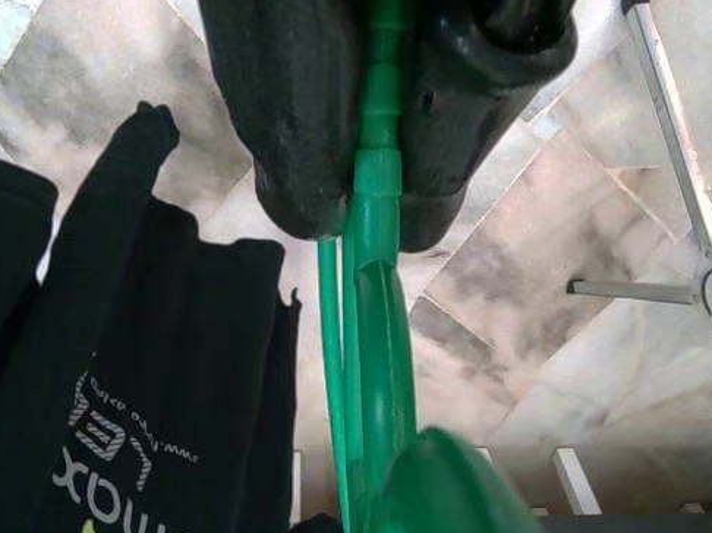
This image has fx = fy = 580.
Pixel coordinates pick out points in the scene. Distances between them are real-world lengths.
I'm wondering how far point x=252, y=136 is from point x=158, y=508.
roughly 378 millimeters
Using depth, how far is point x=331, y=319 from point x=651, y=0?
roughly 806 millimeters
Of point x=640, y=191 and point x=53, y=50, which lies nearer to the camera?
point x=53, y=50
Could you estimate how far point x=158, y=508 is from the camera?
roughly 381 millimeters
